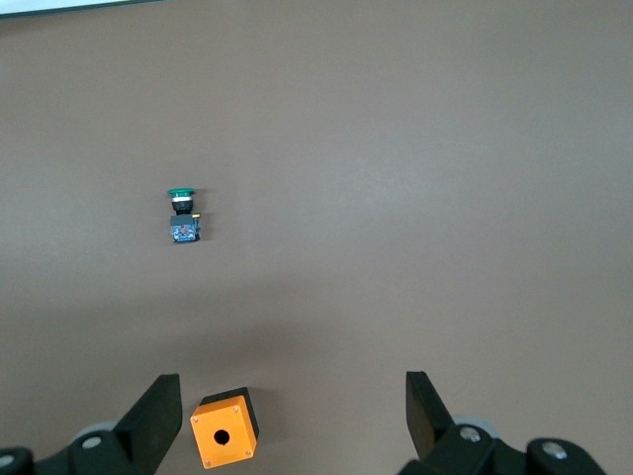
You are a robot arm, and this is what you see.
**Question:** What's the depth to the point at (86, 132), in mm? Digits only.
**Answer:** 578

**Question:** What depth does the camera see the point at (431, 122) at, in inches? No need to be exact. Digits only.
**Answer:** 23

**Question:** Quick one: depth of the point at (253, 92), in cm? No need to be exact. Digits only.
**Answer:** 58

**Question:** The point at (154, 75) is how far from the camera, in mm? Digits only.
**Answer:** 575

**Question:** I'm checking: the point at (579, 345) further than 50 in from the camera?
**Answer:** no

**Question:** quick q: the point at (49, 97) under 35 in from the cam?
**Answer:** yes

